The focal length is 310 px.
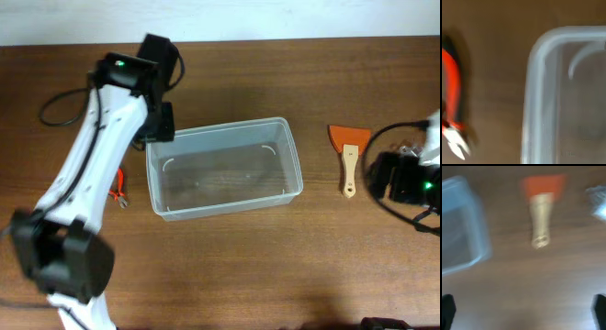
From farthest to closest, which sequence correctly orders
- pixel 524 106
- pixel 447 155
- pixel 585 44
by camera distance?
pixel 447 155, pixel 524 106, pixel 585 44

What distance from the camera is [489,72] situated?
270 millimetres

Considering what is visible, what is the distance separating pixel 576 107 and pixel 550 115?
0.03m

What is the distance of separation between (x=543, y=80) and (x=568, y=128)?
0.158 ft

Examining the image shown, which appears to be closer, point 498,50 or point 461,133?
point 498,50

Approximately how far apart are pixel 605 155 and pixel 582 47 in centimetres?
9.9

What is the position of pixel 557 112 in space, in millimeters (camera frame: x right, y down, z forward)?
(30, 26, 270)

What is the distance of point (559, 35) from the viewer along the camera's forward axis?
0.829 ft

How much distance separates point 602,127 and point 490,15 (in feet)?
0.44

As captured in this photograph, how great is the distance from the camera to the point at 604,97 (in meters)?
0.26

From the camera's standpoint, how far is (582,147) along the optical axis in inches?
10.81

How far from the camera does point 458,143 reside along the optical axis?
28.2 cm

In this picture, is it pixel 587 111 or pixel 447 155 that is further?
pixel 447 155

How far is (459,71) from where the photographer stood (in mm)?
269

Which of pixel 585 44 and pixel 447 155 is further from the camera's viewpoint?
pixel 447 155

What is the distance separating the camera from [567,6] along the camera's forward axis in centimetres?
24.6

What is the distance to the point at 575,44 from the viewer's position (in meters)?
0.25

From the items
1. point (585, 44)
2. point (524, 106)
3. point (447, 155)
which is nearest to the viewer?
point (585, 44)

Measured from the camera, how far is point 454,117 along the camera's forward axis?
0.900 ft

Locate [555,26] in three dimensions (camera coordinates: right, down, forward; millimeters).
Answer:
(25, -45, 251)

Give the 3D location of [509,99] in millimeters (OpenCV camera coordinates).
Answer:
(-13, 16, 273)

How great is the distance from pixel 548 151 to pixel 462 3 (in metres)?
0.15

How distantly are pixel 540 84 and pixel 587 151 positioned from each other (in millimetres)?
75
